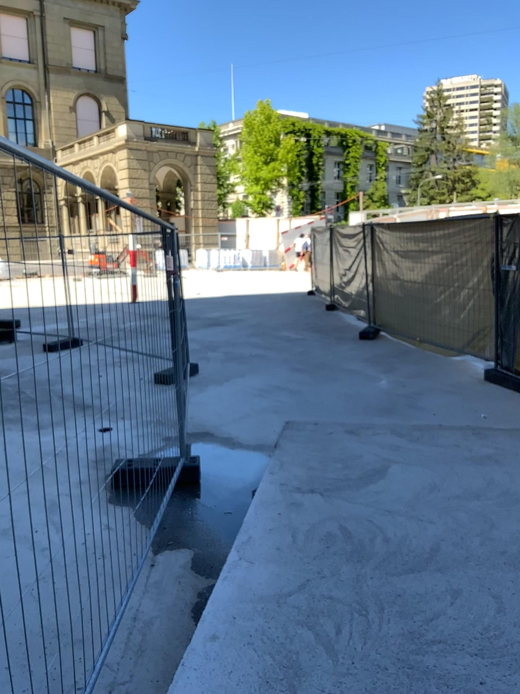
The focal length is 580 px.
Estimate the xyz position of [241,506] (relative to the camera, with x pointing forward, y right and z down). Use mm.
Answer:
(4031, -138, 1118)

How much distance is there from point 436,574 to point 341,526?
26.9 inches

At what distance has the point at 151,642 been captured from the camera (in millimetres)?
2664

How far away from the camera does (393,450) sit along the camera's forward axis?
4770mm

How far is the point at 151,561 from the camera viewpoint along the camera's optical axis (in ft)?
11.1

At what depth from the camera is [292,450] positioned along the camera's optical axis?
16.0 ft

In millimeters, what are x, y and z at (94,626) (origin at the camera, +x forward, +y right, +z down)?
(2717, -774, 1308)

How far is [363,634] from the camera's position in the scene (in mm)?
2395

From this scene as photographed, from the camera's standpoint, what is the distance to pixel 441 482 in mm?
4074

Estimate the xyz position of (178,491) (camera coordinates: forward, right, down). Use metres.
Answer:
(4.33, -0.61, 1.08)

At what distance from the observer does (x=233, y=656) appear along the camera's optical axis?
2264 millimetres

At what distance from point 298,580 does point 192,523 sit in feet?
3.94

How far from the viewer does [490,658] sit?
2254 millimetres

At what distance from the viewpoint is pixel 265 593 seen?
2.70 m
